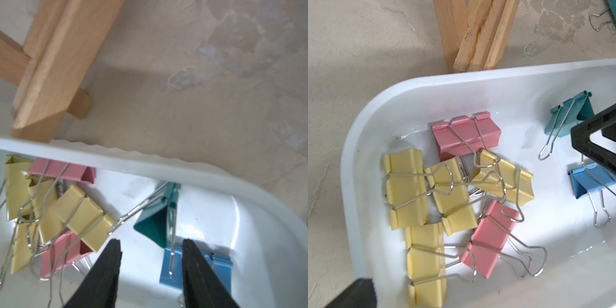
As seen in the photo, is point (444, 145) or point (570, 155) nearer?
point (444, 145)

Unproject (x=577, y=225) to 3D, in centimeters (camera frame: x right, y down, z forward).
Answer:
(10.7, 6.2, 23.4)

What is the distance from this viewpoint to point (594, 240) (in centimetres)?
23.5

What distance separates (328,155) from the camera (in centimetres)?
20.3

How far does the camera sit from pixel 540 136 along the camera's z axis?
0.780 ft

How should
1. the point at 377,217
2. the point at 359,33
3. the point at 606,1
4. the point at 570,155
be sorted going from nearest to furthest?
the point at 377,217, the point at 359,33, the point at 570,155, the point at 606,1

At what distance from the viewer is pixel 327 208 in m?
0.198

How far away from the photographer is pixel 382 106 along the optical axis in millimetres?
155

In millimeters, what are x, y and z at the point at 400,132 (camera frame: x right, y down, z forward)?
(-45, -16, 213)

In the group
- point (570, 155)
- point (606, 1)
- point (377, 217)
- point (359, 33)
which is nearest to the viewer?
point (377, 217)

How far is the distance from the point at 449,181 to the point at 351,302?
0.394 feet

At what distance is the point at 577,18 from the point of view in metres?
0.267

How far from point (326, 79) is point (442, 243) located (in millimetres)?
140

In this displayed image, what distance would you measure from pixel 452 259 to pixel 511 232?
48 mm

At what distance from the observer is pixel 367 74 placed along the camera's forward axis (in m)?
0.215

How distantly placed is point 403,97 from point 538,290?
17.3cm

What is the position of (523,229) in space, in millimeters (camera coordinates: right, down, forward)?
(53, 60, 222)

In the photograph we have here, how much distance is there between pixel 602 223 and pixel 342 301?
229mm

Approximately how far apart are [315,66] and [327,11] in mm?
42

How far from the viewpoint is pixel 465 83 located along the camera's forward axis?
0.551 feet

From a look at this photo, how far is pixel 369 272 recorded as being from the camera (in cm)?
14.7

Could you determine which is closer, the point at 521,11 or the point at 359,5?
the point at 359,5

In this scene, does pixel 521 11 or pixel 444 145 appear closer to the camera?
pixel 444 145
